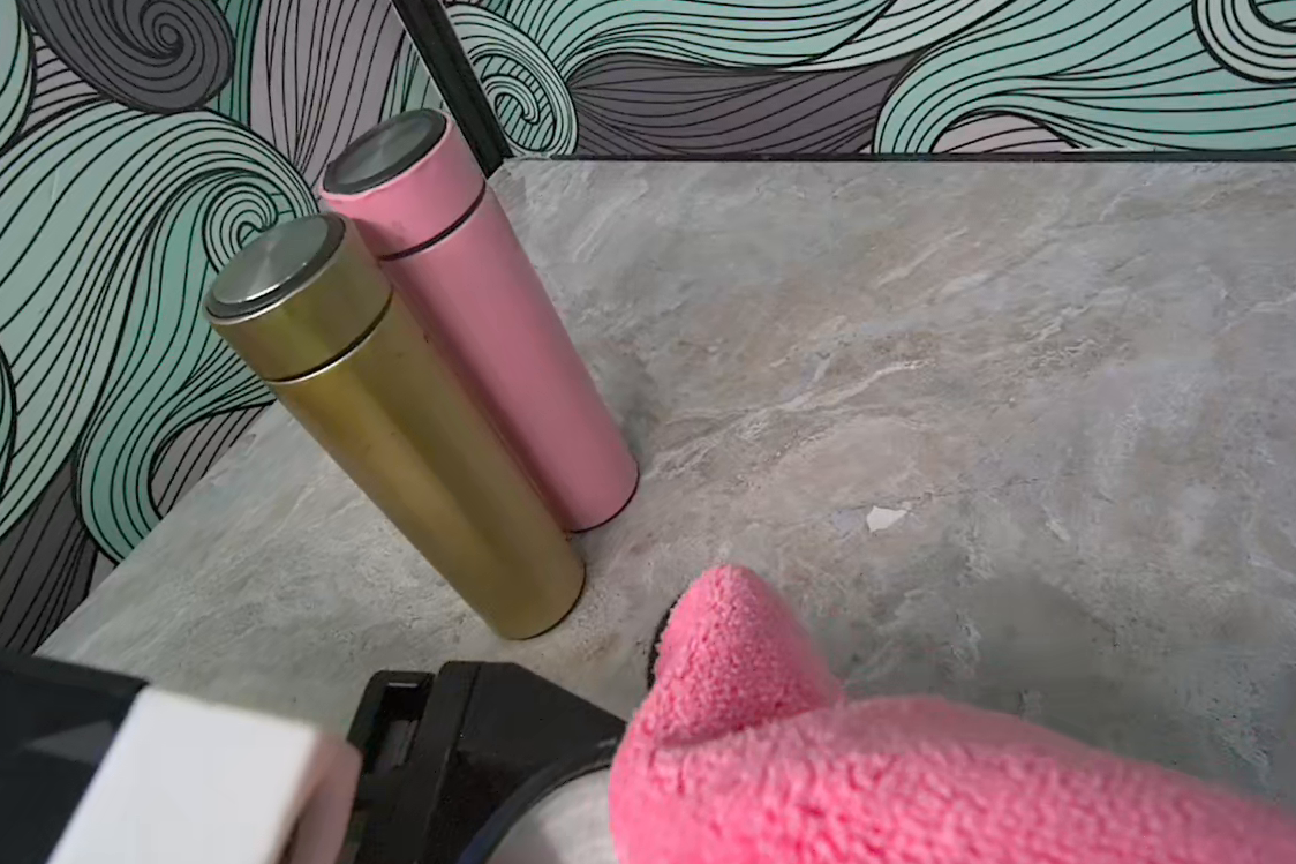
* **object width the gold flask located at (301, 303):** 6 centimeters
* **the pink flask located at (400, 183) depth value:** 32 centimeters
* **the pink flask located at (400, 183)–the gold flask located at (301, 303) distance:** 7 centimeters
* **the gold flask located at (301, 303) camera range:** 29 centimeters
